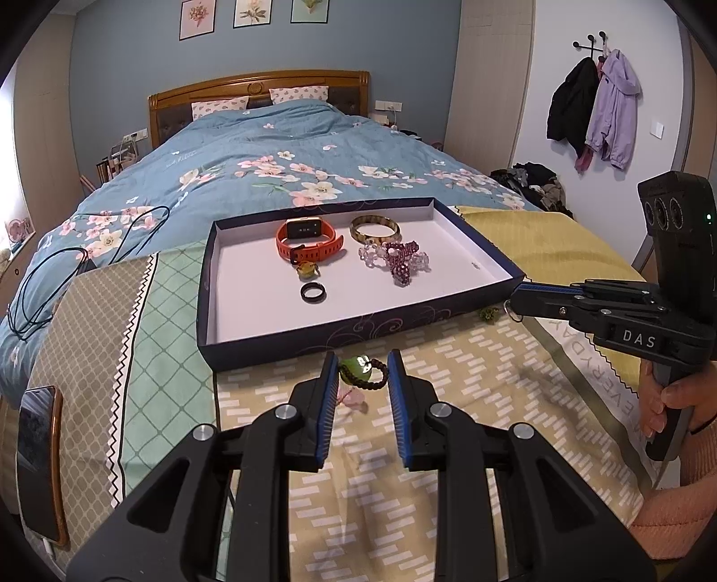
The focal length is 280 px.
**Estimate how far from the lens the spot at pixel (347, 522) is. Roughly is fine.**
111 mm

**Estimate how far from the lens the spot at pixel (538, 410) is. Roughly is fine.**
168 mm

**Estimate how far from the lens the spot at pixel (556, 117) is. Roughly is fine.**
1120 mm

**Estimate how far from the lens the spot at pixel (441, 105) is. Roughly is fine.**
2162 mm

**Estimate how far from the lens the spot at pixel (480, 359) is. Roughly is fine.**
206 mm

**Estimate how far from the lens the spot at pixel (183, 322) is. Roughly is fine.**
208 mm

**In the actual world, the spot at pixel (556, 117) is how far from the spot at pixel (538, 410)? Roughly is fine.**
1826 mm

